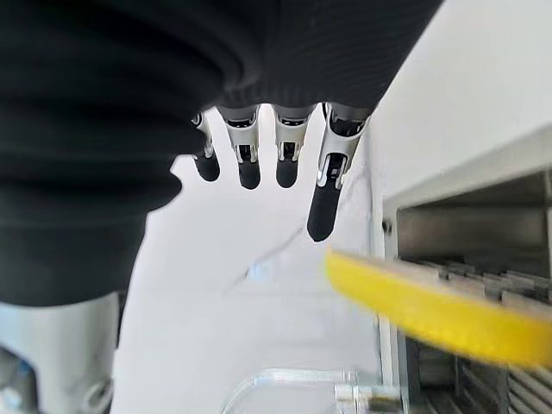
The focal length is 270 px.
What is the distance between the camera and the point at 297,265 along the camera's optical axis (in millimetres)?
592

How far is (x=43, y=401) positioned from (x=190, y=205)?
0.58 metres

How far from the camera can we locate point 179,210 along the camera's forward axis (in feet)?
2.06

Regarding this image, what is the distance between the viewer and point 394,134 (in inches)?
17.13

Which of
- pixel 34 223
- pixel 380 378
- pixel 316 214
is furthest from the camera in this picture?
pixel 380 378

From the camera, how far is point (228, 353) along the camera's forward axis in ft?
2.02

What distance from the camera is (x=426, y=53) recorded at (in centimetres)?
32.0

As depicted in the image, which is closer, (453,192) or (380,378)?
(453,192)

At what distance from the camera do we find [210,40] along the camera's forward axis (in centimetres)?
5.3

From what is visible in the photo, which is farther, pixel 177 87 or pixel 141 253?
pixel 141 253

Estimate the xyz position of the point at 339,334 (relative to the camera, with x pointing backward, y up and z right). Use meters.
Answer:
(-0.579, -0.241, 0.161)

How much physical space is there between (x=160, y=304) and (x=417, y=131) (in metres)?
0.60

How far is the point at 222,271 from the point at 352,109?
553 millimetres

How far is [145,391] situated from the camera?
0.64 metres

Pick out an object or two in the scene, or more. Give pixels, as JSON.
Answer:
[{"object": "yellow plate", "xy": [440, 305]}]

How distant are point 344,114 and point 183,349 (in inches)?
25.91

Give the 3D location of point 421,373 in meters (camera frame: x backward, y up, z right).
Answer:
(-0.410, -0.229, 0.236)

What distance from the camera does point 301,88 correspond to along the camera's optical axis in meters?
0.08
